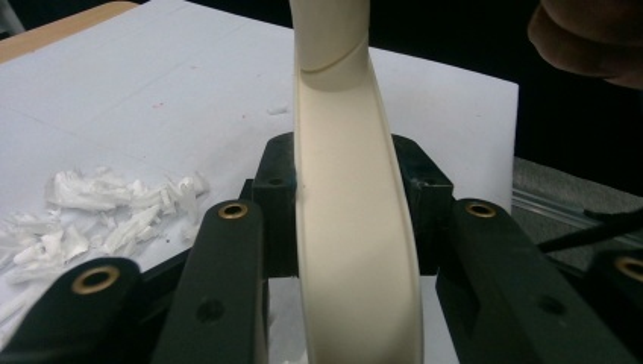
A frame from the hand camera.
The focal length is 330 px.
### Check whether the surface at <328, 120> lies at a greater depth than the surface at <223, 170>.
no

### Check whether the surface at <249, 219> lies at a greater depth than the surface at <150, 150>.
no

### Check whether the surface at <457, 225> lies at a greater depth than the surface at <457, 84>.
no

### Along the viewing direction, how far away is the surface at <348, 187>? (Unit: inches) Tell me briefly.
Approximately 3 inches.

